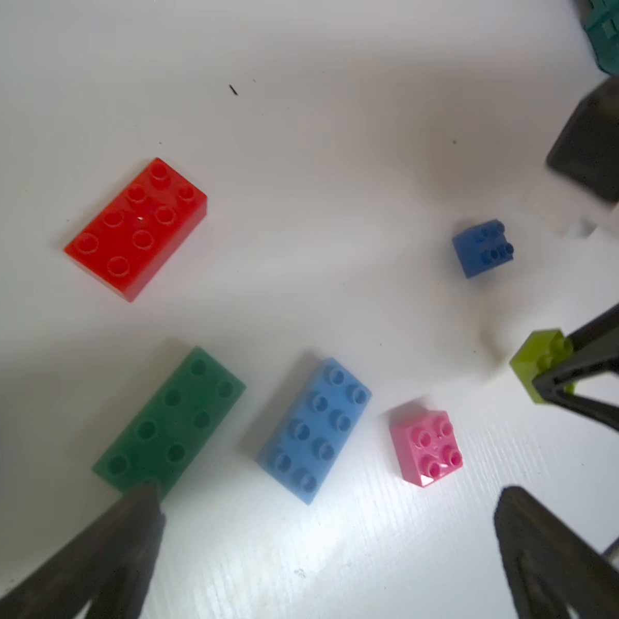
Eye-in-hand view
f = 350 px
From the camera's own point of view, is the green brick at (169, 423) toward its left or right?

left

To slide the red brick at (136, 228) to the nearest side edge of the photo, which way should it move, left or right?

left

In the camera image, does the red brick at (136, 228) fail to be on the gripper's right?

yes

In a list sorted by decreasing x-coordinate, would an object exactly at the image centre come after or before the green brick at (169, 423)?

before

